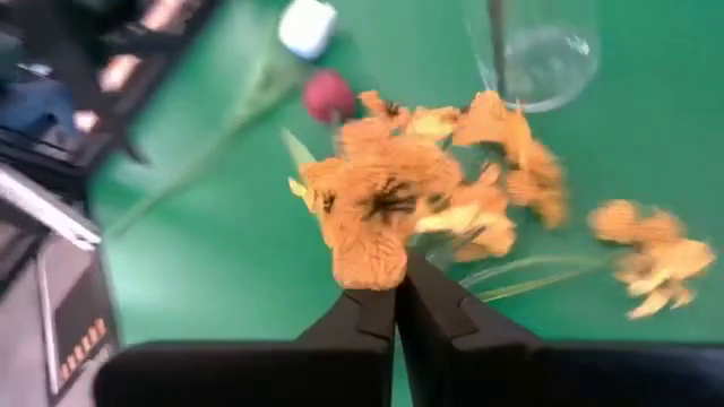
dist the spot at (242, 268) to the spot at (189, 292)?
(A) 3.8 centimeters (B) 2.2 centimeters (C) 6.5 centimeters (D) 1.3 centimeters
(C)
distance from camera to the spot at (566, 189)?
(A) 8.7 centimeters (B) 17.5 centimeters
(B)
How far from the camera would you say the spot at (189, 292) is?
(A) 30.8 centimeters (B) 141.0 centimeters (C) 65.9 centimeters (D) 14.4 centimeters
(A)
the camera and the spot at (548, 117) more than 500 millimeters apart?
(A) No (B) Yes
(A)
